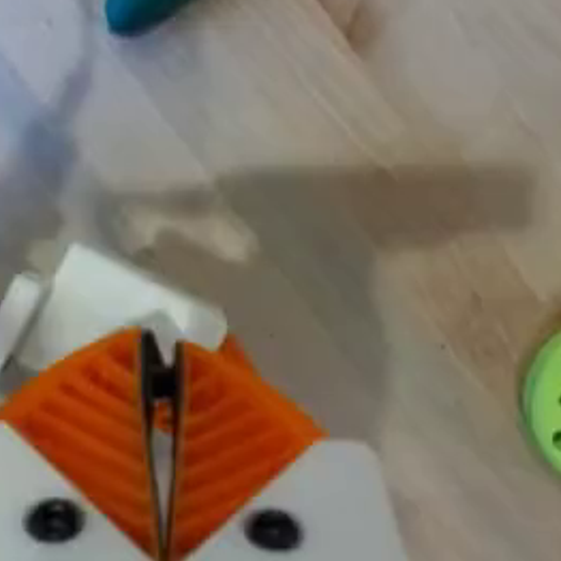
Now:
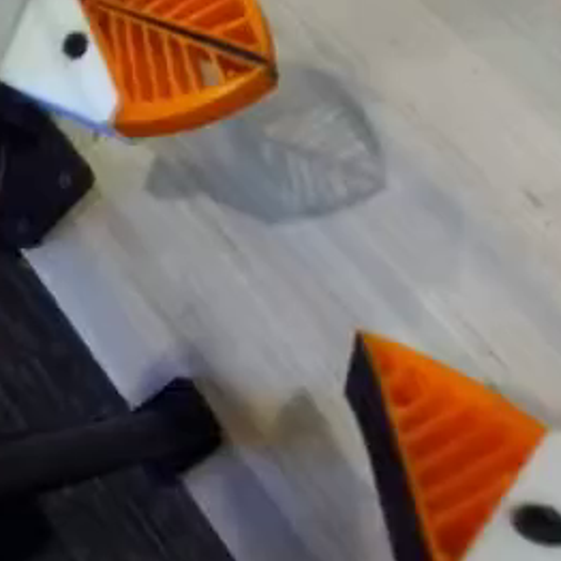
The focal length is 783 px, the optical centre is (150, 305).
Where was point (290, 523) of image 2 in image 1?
out of view
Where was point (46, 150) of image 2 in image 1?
out of view
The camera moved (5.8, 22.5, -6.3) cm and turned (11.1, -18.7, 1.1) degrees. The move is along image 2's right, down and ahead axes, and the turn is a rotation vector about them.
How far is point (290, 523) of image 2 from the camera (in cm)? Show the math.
In image 1: out of view, so can't triangulate
Depth ≈ 42.3 cm
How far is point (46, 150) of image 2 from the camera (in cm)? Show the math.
In image 1: out of view, so can't triangulate
Depth ≈ 49.1 cm
